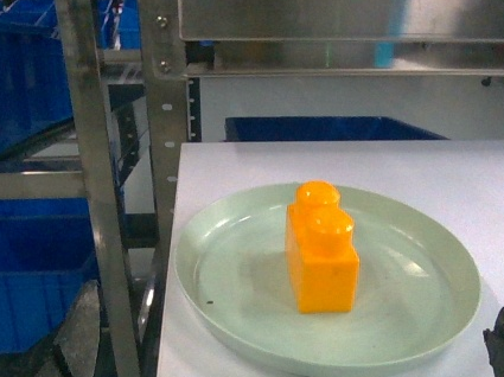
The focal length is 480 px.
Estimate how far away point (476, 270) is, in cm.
28.2
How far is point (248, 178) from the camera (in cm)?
43.4
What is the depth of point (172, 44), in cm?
54.4
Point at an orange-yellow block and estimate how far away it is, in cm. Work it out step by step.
Pixel: (323, 259)
Endpoints: (322, 181), (322, 311)
Size in the image = 311 − 181 = 130 px
True size ≈ 7.6 cm
Depth = focal length × true size ÷ size in the image = 480 × 7.6 ÷ 130 = 28.1 cm
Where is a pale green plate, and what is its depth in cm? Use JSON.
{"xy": [418, 298], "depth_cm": 28.8}
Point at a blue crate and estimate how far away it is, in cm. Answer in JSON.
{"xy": [21, 286], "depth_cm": 83.5}
